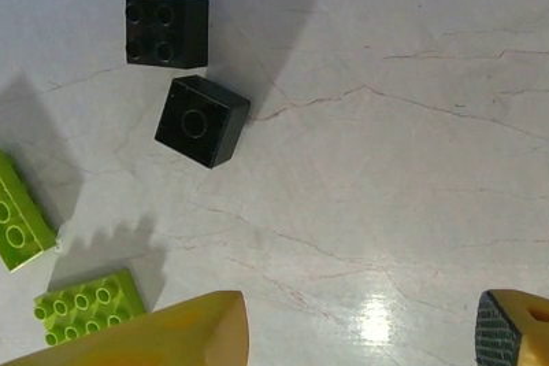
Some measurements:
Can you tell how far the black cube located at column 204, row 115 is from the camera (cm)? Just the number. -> 24.0
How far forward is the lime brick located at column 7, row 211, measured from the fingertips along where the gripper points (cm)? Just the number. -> 17.9
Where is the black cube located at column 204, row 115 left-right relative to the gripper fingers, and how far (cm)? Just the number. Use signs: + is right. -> -6.9
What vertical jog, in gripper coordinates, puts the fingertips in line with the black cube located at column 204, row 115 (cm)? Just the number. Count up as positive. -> -3.3
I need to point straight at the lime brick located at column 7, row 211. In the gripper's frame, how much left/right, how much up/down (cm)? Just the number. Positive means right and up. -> (-20.0, -10.9)
